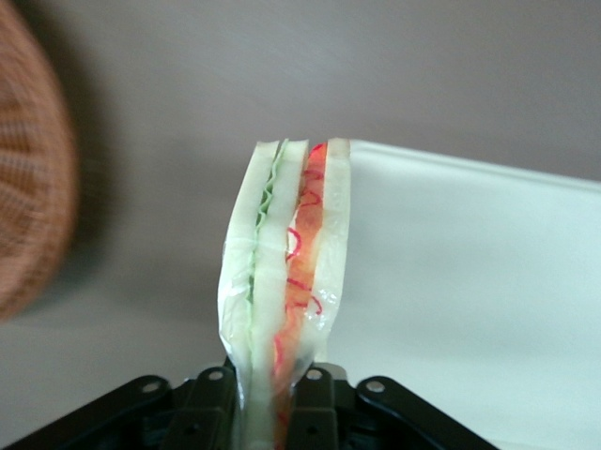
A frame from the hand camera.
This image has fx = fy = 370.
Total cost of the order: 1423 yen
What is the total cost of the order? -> The total cost of the order is 1423 yen.
Can you tell how far the cream tray at (470, 280) is from the camera? -> The distance between the camera and the cream tray at (470, 280) comes out to 29.2 centimetres.
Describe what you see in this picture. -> A black gripper holds a wrapped sandwich above a grey surface, with part of a brown woven basket on the left and a pale, flat-looking object on the right.
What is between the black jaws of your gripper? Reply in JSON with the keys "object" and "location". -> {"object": "wrapped sandwich", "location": "between the black gripper jaws"}
